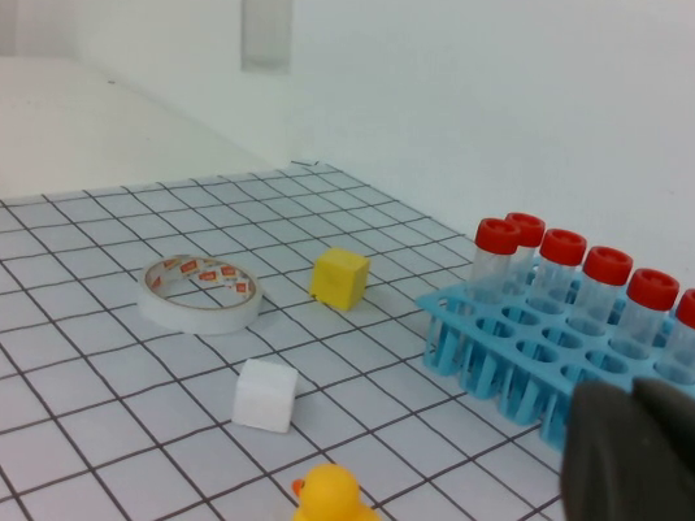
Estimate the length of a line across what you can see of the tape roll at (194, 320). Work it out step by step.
Real size: about 8.8 cm
Edge pixels: (139, 291), (260, 300)
Apparent size = sqrt((260 - 139)^2 + (300 - 291)^2) = 121 px
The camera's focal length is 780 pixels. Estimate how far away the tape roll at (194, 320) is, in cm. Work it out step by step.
Distance = focal length * real size / apparent size = 780 * 8.8 / 121 = 56.7 cm
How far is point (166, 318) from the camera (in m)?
0.547
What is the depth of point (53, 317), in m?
0.536
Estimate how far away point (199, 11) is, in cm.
110.3
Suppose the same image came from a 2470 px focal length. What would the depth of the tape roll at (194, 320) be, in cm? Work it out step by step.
Distance = focal length * real size / apparent size = 2470 * 8.8 / 121 = 179.6 cm
